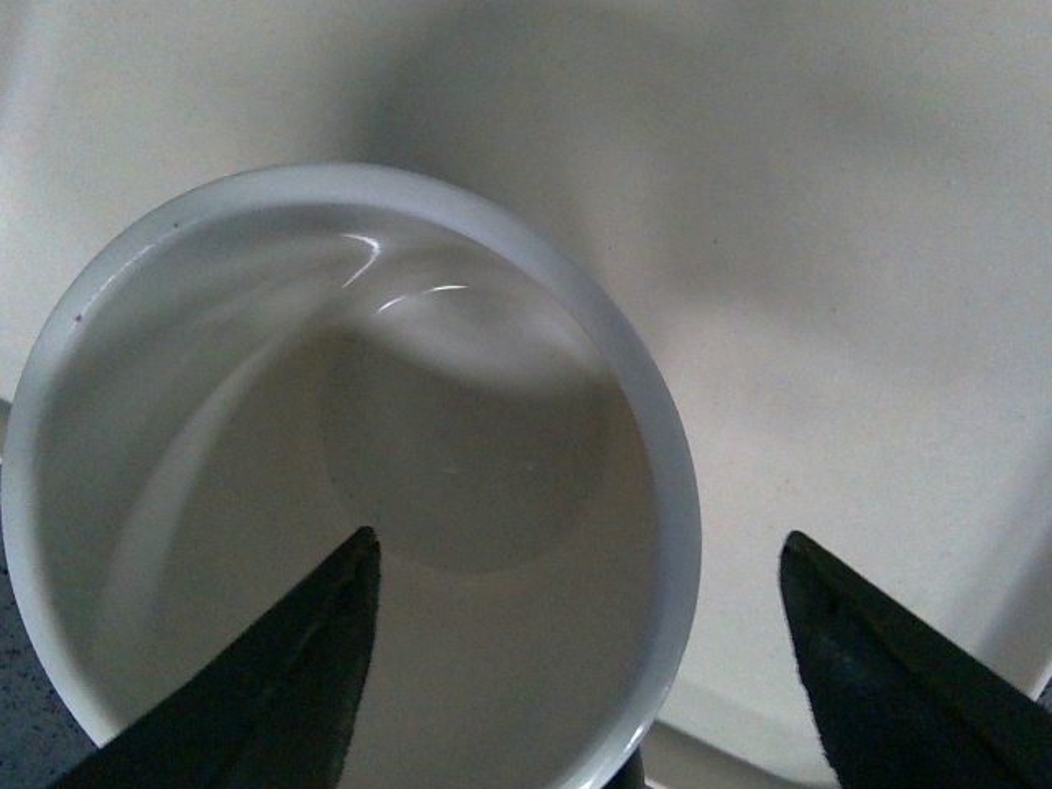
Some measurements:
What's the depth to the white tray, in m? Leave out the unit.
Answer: 0.150
